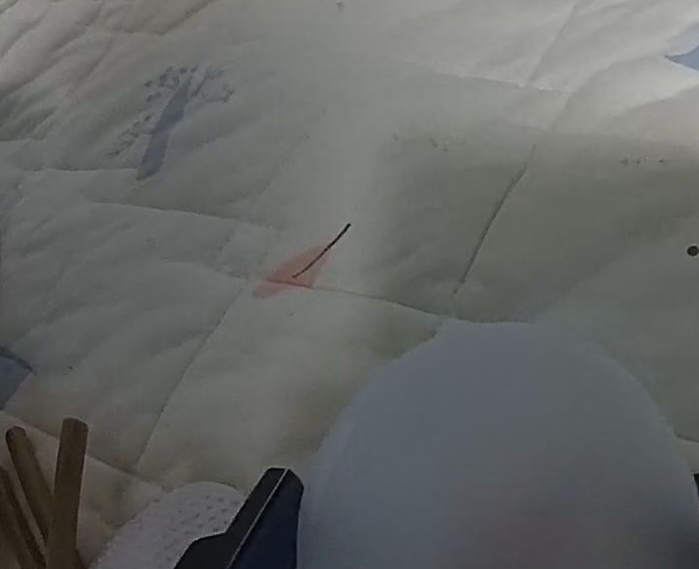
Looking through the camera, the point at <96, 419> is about 16.8 cm away.
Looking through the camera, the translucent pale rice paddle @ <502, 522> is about 10.4 cm away.
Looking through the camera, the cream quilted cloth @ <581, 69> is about 16.9 cm away.
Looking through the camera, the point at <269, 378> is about 15.4 cm away.
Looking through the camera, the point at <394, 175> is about 17.2 cm away.
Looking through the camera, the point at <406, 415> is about 11.8 cm away.
